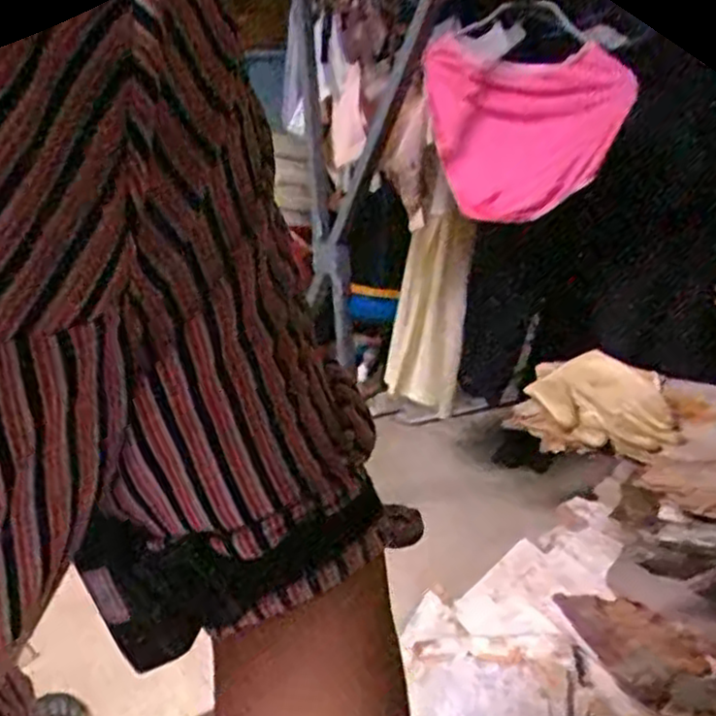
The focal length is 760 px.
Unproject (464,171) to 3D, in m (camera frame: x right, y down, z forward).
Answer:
(0.173, -0.304, 1.233)

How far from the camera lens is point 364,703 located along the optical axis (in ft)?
0.89

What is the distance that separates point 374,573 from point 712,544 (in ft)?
1.62

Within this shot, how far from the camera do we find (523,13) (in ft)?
4.09

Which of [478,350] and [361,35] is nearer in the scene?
[361,35]

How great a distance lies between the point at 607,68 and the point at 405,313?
87.2cm

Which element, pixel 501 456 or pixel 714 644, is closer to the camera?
pixel 714 644

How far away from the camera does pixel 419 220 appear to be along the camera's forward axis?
147.1 cm

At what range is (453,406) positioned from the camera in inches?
70.19

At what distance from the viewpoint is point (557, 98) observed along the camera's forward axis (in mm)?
1067

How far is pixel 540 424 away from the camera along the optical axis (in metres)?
0.76

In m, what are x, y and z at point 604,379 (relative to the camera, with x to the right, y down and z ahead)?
(0.250, 0.022, 0.768)

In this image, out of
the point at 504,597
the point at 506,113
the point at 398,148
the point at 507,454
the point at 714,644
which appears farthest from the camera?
the point at 507,454

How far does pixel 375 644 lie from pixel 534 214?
36.17 inches

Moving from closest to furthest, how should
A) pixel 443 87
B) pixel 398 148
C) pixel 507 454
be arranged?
pixel 443 87, pixel 398 148, pixel 507 454

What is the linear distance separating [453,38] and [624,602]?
0.93 meters

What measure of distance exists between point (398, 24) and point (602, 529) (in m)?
0.89

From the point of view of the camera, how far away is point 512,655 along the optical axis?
914 mm

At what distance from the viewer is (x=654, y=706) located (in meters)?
0.81

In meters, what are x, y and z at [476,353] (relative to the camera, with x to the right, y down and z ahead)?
(0.256, -0.009, 1.634)

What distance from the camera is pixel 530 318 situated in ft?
4.71

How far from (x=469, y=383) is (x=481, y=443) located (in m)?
0.14
